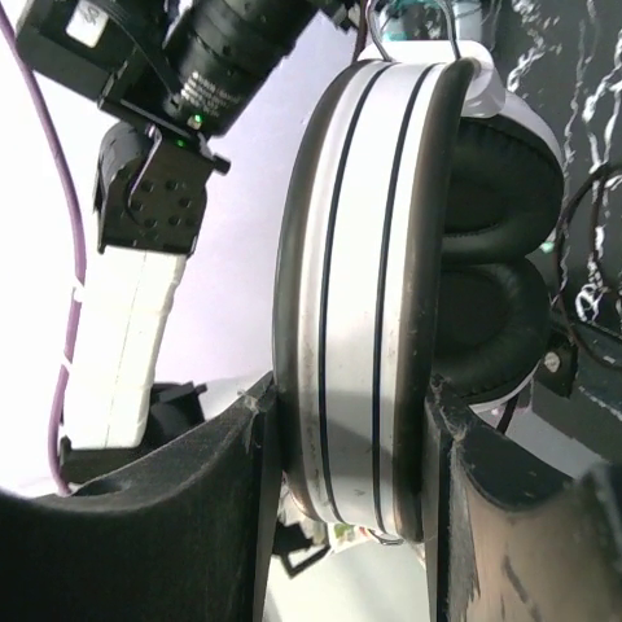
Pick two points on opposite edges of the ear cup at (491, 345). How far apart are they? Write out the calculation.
Physical span ~ 4.3 cm
Opposite edges: (491, 264), (491, 399)
Span in pixels = 399 - 264 = 135 px
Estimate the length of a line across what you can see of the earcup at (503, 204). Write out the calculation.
Physical span ~ 4.2 cm
Opposite edges: (498, 261), (513, 120)
Span in pixels = sqrt((513 - 498)**2 + (261 - 120)**2) = 142 px
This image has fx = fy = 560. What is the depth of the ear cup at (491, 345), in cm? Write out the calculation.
Depth = focal length * physical span / span in pixels = 560 * 4.3 / 135 = 17.8 cm
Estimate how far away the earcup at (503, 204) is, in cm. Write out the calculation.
Depth = focal length * physical span / span in pixels = 560 * 4.2 / 142 = 16.6 cm
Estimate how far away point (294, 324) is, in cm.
12.7
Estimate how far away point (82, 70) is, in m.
0.292
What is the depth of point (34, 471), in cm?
74.1
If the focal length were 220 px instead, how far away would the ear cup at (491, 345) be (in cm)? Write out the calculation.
Depth = focal length * physical span / span in pixels = 220 * 4.3 / 135 = 7.0 cm
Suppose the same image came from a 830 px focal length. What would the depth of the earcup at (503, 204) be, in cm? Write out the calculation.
Depth = focal length * physical span / span in pixels = 830 * 4.2 / 142 = 24.5 cm
